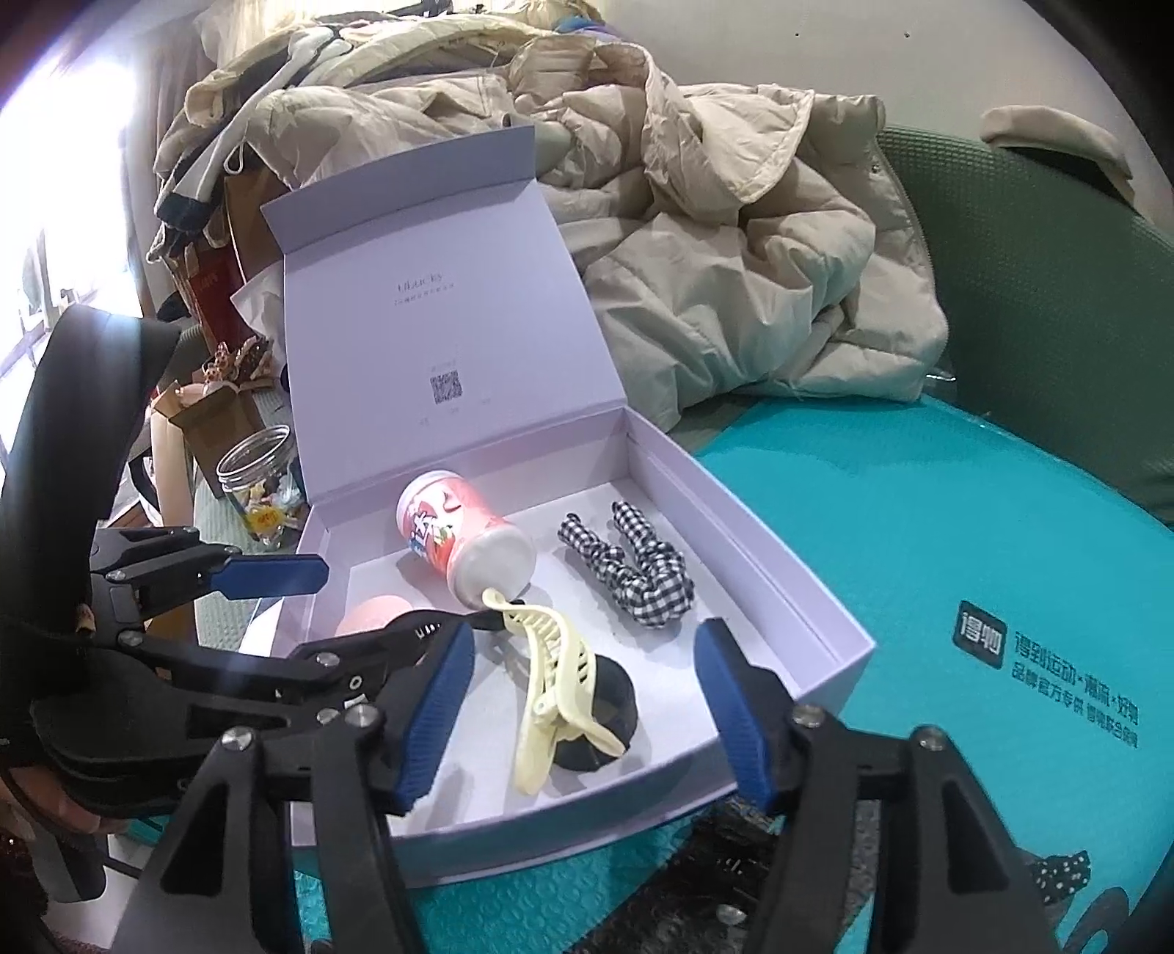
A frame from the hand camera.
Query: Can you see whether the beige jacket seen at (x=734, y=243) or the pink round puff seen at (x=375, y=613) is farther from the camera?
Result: beige jacket
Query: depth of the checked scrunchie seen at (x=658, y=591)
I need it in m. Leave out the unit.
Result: 0.194
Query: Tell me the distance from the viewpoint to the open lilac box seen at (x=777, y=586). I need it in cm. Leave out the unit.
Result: 17.6
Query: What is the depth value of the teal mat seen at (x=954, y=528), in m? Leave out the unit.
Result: 0.236
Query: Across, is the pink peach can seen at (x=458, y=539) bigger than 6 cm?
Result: Nope
